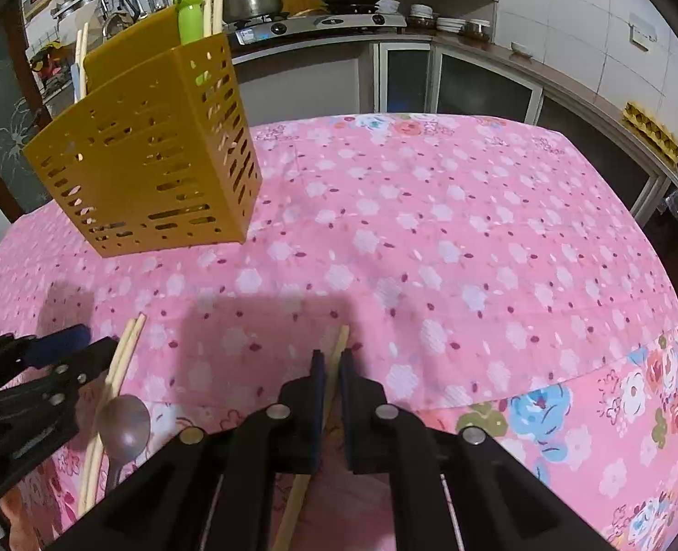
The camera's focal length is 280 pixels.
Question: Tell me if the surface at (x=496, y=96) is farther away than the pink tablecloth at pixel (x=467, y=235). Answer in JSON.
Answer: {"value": true}

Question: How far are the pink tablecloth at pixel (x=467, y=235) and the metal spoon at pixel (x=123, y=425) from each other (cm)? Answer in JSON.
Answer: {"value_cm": 23.9}

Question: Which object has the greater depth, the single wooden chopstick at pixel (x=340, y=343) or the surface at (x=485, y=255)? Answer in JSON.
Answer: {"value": "surface at (x=485, y=255)"}

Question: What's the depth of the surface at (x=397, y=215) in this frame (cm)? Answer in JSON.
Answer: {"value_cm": 18.2}

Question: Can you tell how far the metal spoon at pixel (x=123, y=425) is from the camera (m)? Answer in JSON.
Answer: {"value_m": 0.106}

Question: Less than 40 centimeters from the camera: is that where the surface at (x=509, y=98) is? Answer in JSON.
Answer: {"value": false}

